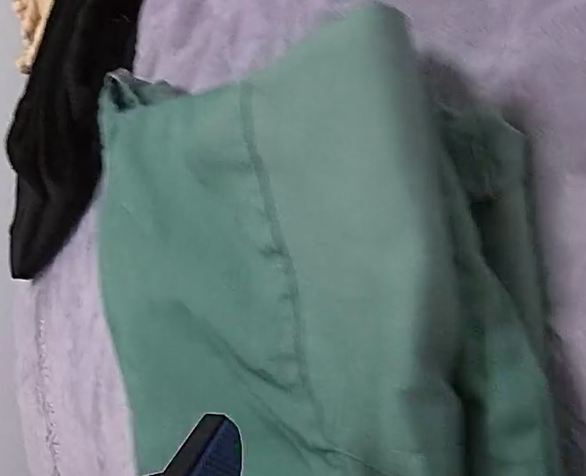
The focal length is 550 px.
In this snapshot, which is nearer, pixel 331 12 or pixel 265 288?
pixel 265 288

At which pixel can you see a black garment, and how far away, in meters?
(74,115), 0.463 meters

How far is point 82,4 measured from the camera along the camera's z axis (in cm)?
48.4

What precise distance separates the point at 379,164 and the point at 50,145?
411 millimetres

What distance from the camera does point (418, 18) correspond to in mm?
186

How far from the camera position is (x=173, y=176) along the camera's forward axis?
21.1 centimetres

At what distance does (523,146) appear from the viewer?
0.477 feet

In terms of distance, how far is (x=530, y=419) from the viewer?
0.125 metres

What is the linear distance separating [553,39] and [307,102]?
0.245 ft

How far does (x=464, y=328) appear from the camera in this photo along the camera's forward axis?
0.129m

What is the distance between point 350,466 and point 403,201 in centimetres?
6.9

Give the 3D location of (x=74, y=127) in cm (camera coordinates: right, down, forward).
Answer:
(-20.2, -10.1, 46.6)

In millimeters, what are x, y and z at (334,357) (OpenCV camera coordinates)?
(10, 31, 142)

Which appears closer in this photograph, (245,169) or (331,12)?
(245,169)

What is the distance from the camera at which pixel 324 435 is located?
146 millimetres

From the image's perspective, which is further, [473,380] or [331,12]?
[331,12]

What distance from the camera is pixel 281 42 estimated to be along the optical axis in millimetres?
252

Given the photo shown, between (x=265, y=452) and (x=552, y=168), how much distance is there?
0.132 m
